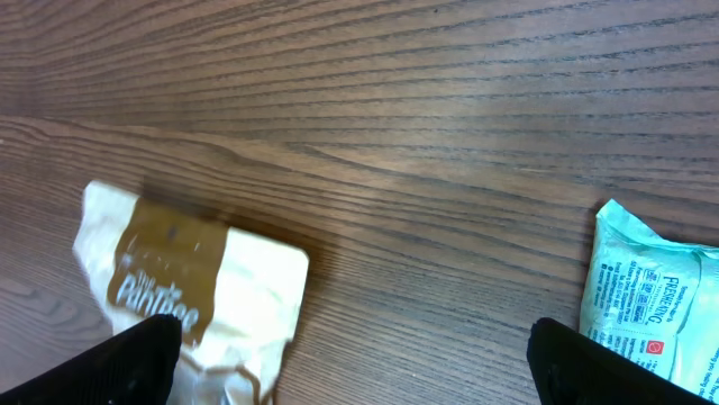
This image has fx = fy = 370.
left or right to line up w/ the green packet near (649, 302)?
right
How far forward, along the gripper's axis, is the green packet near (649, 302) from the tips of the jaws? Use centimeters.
about 3.2 cm
